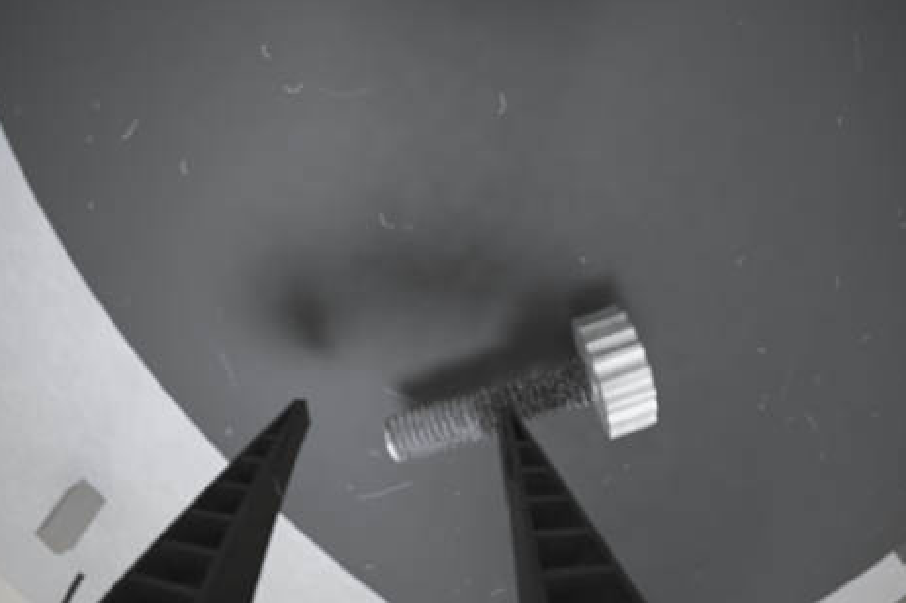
Question: In the gripper frame, how far must I translate up or down so I'm aligned with the bolt seen at column 543, row 394?
Answer: Up: 0.3 centimetres

Question: In the direction the gripper is pointing, how far off is the bolt seen at column 543, row 394?
Answer: About 0.7 centimetres

Question: is the bolt seen at column 543, row 394 more right than the gripper fingers
Answer: Yes

Question: Should the end effector go left or right so it's aligned with pixel column 666, row 421?
Answer: Right

Question: Tell me the horizontal and vertical moves to align the end effector with pixel column 826, row 261.
Answer: Right: 20.1 centimetres and up: 5.4 centimetres

